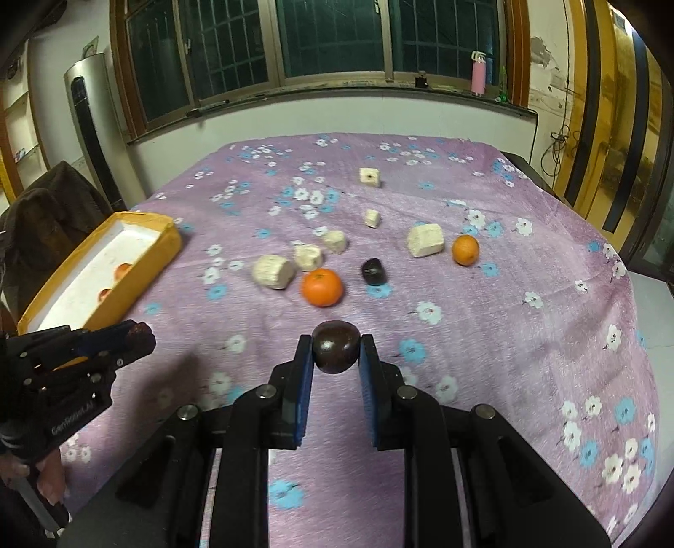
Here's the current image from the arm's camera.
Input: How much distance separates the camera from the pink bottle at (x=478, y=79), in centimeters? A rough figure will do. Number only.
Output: 76
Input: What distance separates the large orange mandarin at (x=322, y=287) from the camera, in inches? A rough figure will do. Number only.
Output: 8
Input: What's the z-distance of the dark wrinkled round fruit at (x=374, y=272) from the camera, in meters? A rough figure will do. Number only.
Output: 0.23
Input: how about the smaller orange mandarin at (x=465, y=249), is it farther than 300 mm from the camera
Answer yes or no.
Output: No
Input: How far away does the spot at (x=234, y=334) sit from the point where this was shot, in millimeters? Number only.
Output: 208
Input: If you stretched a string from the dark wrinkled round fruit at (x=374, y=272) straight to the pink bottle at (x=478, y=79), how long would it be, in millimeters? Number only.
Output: 1188
